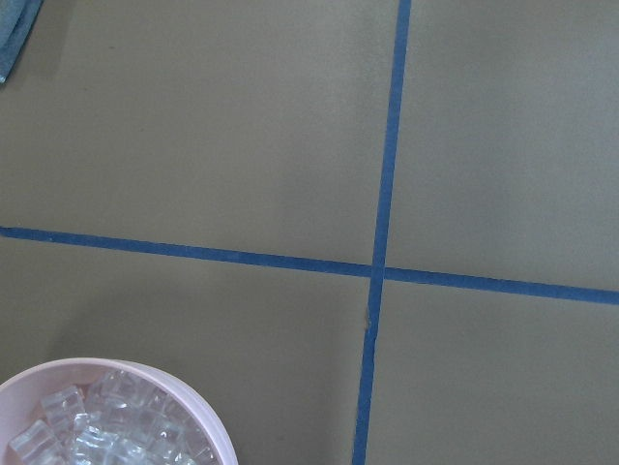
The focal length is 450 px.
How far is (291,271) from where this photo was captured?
0.370 metres

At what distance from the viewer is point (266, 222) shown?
0.377 meters

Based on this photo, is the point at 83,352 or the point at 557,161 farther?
the point at 83,352

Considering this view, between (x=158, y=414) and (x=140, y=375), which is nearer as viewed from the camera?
(x=140, y=375)

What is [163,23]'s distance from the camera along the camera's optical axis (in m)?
0.411

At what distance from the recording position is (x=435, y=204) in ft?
1.189

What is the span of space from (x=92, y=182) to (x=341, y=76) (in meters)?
0.240

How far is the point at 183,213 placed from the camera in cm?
38.7

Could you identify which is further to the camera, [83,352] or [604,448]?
[83,352]

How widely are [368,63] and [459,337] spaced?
0.782ft

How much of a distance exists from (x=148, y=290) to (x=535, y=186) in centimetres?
33.0

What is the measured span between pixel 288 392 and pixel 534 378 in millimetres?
189

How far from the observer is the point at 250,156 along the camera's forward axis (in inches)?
15.19

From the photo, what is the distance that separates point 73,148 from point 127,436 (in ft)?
0.831

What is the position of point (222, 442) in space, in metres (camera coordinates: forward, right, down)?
(0.280, -0.055, 0.132)

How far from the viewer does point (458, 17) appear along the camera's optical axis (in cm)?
37.8

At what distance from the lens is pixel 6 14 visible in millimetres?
403

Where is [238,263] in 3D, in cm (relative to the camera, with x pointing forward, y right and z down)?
(37.6, -6.1, 2.7)

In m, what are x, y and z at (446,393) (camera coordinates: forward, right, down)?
(0.345, 0.105, 0.126)

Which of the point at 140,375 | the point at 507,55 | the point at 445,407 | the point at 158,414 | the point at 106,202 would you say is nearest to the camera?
the point at 140,375

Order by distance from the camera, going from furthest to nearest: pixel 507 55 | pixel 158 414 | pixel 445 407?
pixel 507 55
pixel 445 407
pixel 158 414

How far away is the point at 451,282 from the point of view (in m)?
0.354

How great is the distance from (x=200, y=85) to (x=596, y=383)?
1.316ft
